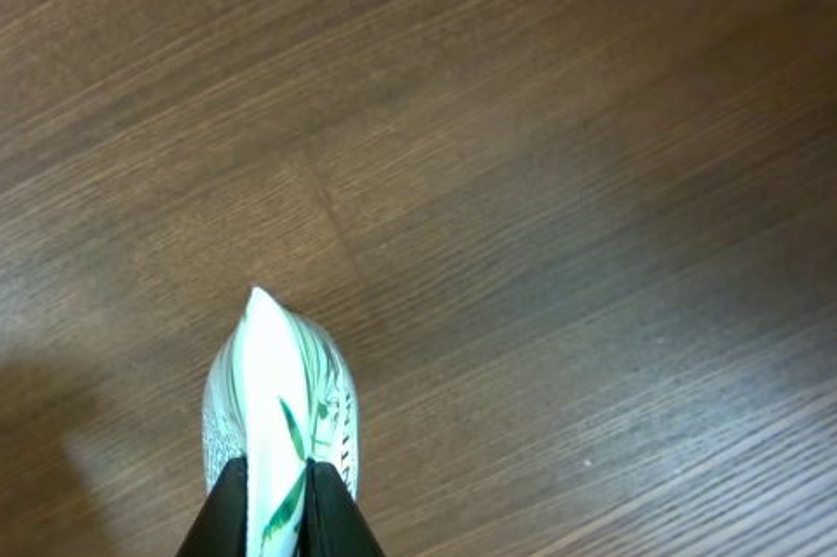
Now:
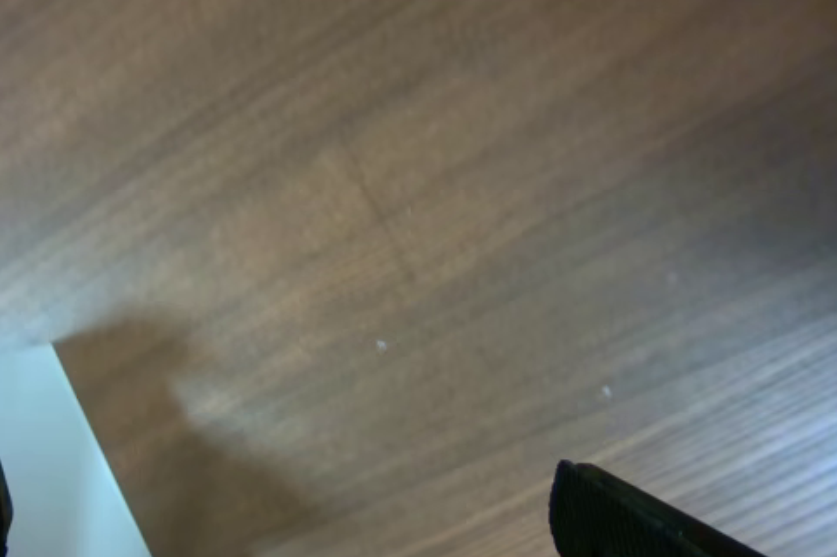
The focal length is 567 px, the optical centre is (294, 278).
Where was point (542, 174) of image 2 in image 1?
[535, 215]
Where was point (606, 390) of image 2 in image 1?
[587, 462]
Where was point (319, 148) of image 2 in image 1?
[278, 160]
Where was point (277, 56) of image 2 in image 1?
[232, 38]
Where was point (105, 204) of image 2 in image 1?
out of view
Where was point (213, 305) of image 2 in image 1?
[131, 348]
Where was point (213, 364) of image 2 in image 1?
[128, 423]
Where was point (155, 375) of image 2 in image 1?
[49, 434]
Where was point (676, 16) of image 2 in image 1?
[684, 52]
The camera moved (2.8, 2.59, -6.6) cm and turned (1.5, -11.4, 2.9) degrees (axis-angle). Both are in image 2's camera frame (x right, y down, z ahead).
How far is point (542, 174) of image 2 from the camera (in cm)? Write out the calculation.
Match in image 1: (535, 215)
Lens distortion: small
Corrected for the turn = (535, 215) rotated by (-1.5, 11.4, -2.9) degrees = (678, 207)
Shift in x = 678 − 542 = 136 px
Pixels from centre = 678 − 294 = 384 px
Depth = (focal length × move right − pixels from centre × move ahead) ÷ shift = (567 × 2.8 − 384 × (-6.6)) ÷ 136 = (1587.6 − (-2534.4)) ÷ 136 = 4122 ÷ 136 = 30.3 cm
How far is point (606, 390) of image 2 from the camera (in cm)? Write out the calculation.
Match in image 1: (587, 462)
Lens distortion: small
Corrected for the turn = (587, 462) rotated by (-1.5, 11.4, -2.9) degrees = (764, 485)
Shift in x = 764 − 606 = 158 px
Pixels from centre = 764 − 294 = 470 px
Depth = (focal length × move right − pixels from centre × move ahead) ÷ shift = (567 × 2.8 − 470 × (-6.6)) ÷ 158 = (1587.6 − (-3102)) ÷ 158 = 4689.6 ÷ 158 = 29.7 cm
